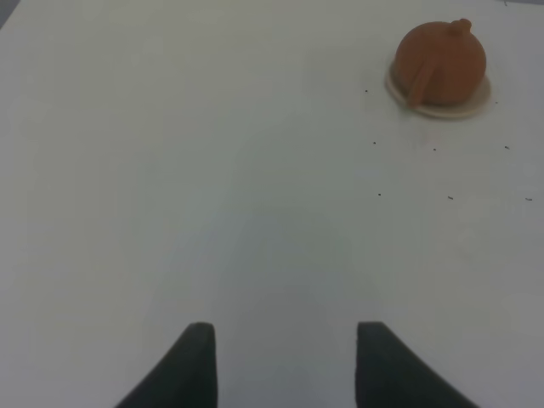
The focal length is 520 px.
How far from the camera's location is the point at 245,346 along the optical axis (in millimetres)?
365

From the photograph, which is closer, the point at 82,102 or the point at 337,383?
the point at 337,383

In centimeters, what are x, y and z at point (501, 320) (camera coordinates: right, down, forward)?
(16.5, 8.4, 37.2)

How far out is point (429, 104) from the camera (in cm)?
48.2

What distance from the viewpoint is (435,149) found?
1.521 ft

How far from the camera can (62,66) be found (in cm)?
53.5

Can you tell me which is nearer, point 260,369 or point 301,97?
point 260,369

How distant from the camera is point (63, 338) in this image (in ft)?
1.211

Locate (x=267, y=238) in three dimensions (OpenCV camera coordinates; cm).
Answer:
(-0.3, 2.9, 41.5)

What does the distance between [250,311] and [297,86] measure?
24.1cm

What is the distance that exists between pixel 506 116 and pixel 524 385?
24.8 centimetres

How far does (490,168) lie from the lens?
449 millimetres

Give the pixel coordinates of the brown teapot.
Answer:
[441, 58]

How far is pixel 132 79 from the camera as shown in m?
0.522

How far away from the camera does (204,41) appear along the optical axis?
21.89 inches

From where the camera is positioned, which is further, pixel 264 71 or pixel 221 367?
pixel 264 71

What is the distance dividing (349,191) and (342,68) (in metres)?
0.148

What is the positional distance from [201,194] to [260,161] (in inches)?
2.42
